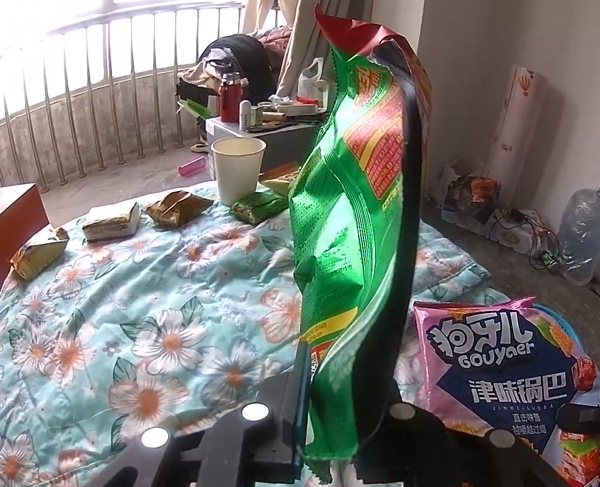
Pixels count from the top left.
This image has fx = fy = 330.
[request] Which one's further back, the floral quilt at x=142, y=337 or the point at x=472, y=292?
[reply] the point at x=472, y=292
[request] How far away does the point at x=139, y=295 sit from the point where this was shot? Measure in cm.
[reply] roughly 30.1 centimeters
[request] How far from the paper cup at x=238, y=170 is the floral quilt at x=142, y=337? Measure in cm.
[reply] roughly 24.8 centimeters
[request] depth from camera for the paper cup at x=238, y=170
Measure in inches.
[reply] roughly 16.7 inches
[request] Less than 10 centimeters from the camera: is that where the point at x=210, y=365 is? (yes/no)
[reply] no
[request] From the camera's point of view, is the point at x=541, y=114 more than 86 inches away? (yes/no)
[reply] no
